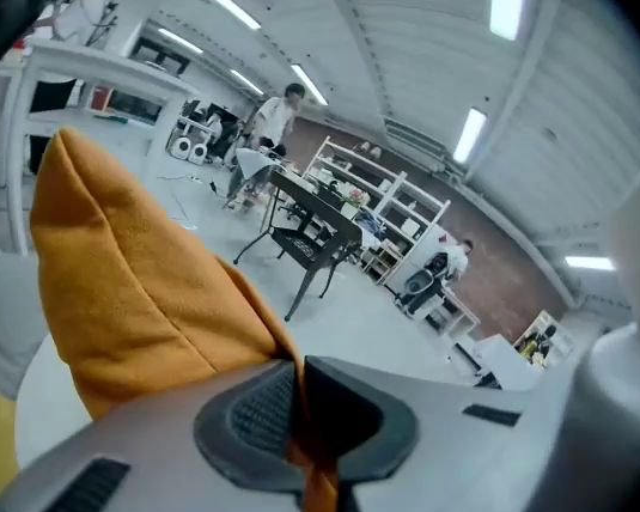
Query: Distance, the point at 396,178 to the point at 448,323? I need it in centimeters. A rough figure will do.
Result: 305 centimeters
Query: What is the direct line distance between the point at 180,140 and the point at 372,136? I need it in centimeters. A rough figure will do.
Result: 424 centimeters
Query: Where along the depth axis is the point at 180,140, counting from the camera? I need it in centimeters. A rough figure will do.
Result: 245 centimeters
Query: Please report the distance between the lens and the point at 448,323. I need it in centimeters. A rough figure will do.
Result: 320 centimeters
